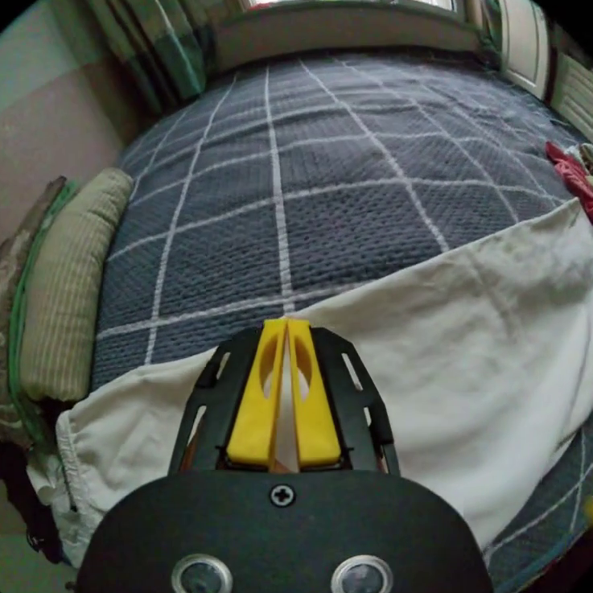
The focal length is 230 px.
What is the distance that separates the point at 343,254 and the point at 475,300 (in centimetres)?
15.3

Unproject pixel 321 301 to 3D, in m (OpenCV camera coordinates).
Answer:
(0.026, 0.005, 0.238)

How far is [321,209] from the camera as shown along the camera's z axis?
0.989ft

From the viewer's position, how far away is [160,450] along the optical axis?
6.88 inches

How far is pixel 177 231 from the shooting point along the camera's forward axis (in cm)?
34.7

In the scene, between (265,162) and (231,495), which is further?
(265,162)

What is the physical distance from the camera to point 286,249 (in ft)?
0.92

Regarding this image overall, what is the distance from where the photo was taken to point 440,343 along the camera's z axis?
0.19m

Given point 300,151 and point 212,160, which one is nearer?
point 300,151

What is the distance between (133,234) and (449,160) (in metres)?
0.61

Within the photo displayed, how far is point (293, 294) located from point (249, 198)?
0.633ft

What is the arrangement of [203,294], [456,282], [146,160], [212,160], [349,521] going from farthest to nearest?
[146,160] → [212,160] → [203,294] → [456,282] → [349,521]

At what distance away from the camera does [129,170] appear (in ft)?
1.89

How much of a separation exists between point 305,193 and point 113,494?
18.80 inches

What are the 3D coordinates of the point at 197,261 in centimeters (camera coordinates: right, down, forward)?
(-14.0, -5.2, 30.6)

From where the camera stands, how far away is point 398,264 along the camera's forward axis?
0.780 ft

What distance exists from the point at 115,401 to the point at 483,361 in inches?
16.13

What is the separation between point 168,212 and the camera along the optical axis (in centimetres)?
38.0

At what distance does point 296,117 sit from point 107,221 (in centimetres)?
48.6

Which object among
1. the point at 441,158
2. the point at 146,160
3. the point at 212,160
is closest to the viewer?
the point at 441,158

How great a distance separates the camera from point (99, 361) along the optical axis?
26.1cm

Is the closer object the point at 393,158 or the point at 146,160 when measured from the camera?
the point at 393,158

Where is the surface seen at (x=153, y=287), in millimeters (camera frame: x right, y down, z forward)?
(-214, -18, 301)
